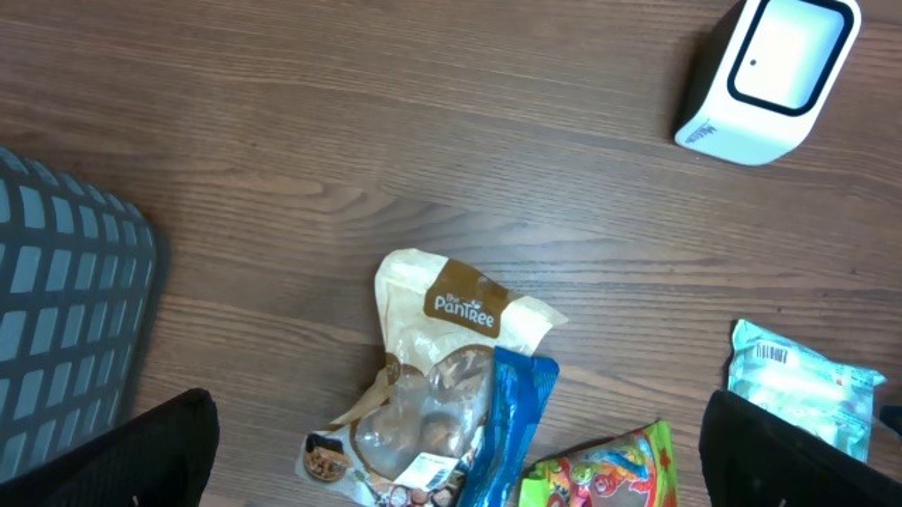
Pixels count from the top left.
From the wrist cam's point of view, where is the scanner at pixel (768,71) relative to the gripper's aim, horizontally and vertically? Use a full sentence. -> To point right at the scanner at pixel (768,71), I need to shift 24.9 cm right and 4.6 cm up.
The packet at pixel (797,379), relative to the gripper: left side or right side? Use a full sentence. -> To bring the tool in line with the packet at pixel (797,379), nudge it right.
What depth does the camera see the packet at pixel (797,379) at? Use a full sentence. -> The depth of the packet at pixel (797,379) is 39.2 cm.
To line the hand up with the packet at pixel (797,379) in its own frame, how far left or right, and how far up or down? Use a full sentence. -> The in-plane displacement from the gripper axis to the packet at pixel (797,379) amounts to 29.8 cm right and 19.7 cm down.
